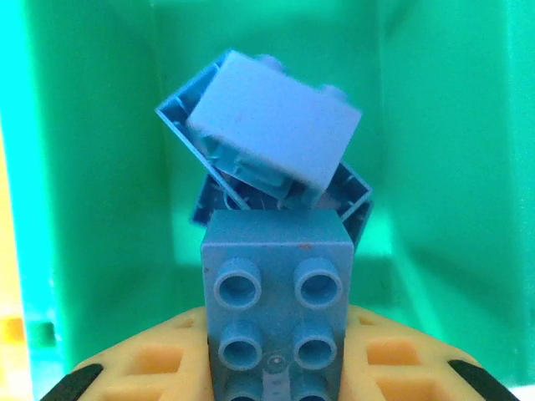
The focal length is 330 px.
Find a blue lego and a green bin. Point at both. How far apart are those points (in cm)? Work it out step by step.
Blue lego: pixel (277, 265), depth ≈ 6.8 cm
Green bin: pixel (437, 73), depth ≈ 10.0 cm
Difference in the image plane ≈ 7.3 cm
Depth difference = 10.0 - 6.8 = 3.2 cm
Total distance = √(difference in the image plane² + depth difference²) = √(7.3² + 3.2²) = 8.0 cm
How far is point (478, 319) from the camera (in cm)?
9.0
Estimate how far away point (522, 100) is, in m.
0.071
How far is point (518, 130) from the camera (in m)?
0.071
